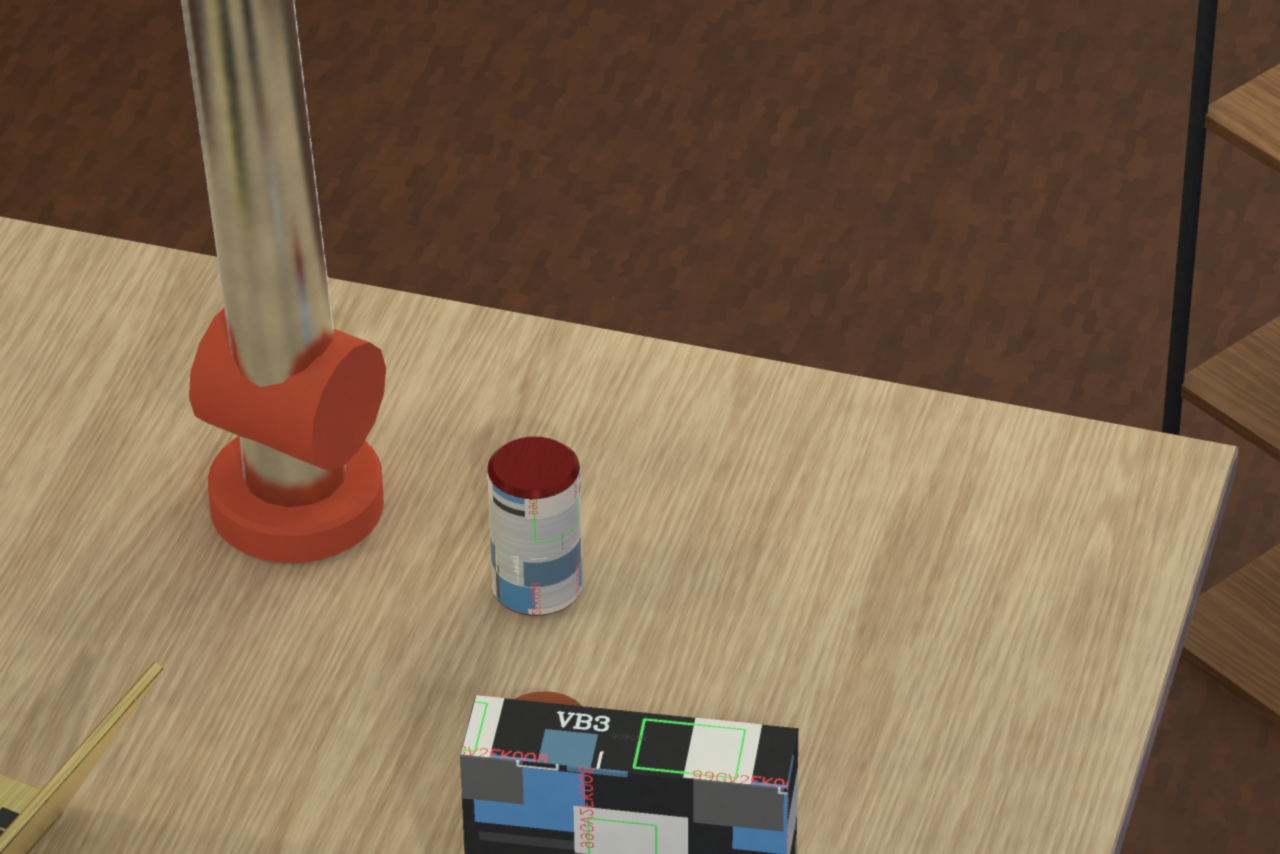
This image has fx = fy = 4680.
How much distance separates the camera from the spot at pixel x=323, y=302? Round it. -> around 11ft
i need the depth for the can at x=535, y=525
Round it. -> around 11ft
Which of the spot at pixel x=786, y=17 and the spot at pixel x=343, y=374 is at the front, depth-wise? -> the spot at pixel x=343, y=374
